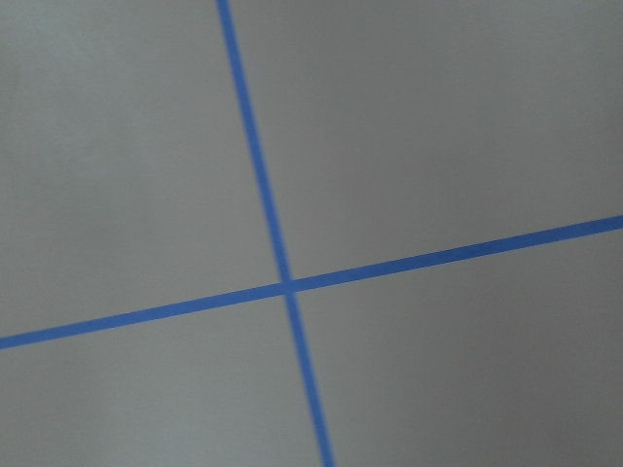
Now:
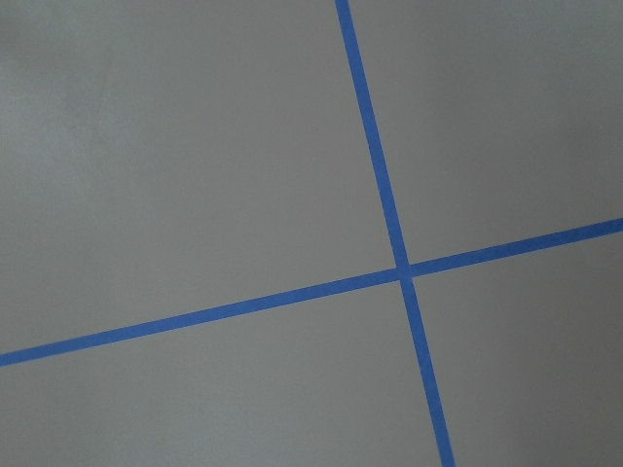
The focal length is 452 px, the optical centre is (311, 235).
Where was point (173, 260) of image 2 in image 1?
[112, 266]
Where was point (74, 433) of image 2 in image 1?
[20, 429]
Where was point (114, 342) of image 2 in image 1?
[56, 344]
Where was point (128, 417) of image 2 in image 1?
[71, 416]
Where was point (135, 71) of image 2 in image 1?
[75, 81]
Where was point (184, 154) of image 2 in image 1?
[121, 163]
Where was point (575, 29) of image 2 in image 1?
[505, 40]
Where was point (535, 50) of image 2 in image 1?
[464, 61]
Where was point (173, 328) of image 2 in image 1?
[112, 331]
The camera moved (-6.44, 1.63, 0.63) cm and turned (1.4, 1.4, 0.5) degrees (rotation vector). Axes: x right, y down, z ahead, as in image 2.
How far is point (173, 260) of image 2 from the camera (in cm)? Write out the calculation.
Match in image 1: (112, 266)
Lens distortion: small
Corrected for the turn = (112, 266) rotated by (-1.4, -1.4, -0.5) degrees = (99, 279)
Disparity in x = 99 - 173 = -74 px
Pixels from centre = 99 - 311 = -212 px
Depth = (focal length * move right - pixels from centre * move ahead) / disparity = (452 * (-6.44) - (-212) * 0.63) / (-74) = (-2910.88 - (-133.56)) / (-74) = -2777.32 / (-74) = 37.5 cm
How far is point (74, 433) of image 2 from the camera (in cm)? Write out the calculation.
Match in image 1: (20, 429)
Lens distortion: small
Corrected for the turn = (20, 429) rotated by (-1.4, -1.4, -0.5) degrees = (3, 448)
Disparity in x = 3 - 74 = -71 px
Pixels from centre = 3 - 311 = -308 px
Depth = (focal length * move right - pixels from centre * move ahead) / disparity = (452 * (-6.44) - (-308) * 0.63) / (-71) = (-2910.88 - (-194.04)) / (-71) = -2716.84 / (-71) = 38.3 cm
